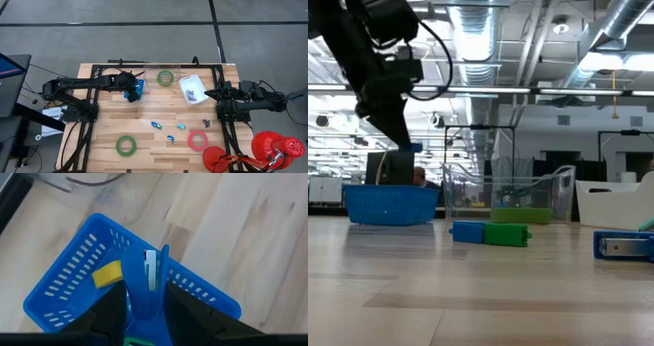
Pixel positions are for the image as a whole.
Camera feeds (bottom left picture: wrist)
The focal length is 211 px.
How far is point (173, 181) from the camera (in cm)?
26.0
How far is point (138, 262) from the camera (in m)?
0.105
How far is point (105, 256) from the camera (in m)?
0.241
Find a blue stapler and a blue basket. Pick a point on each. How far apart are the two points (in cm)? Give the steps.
Blue stapler: at (149, 281), depth ≈ 10.7 cm
Blue basket: at (86, 275), depth ≈ 23.5 cm
Offset across the image ≈ 5.8 cm
Depth offset = 23.5 - 10.7 = 12.8 cm
Straight-line distance = sqrt(offset across the image^2 + depth offset^2) = sqrt(5.8^2 + 12.8^2) = 14.1 cm
